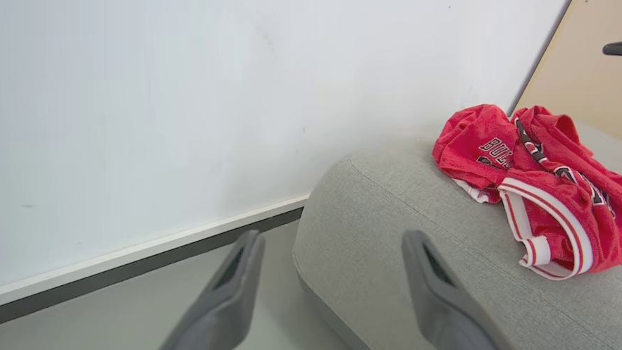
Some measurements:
Between point (551, 246) and point (318, 156), the one that comes first in depth is point (551, 246).
In the comparison between point (124, 215) and the clothing seen at (549, 192), the closer to the camera is the clothing seen at (549, 192).
The distance from the clothing seen at (549, 192) to the seat seen at (362, 246) is twenty-three centimetres.
The straight-line distance between point (141, 121) and point (551, 246) is fifty-four centimetres.
The direct distance between point (556, 165) and point (471, 317) works out to forty centimetres.
Relative to the camera, the seat seen at (362, 246) sits at a depth of forty-six centimetres.
Along the camera's viewing axis, point (471, 317) is seven centimetres out.
Seen from the camera, of point (556, 165) and point (141, 121) the further one is point (141, 121).
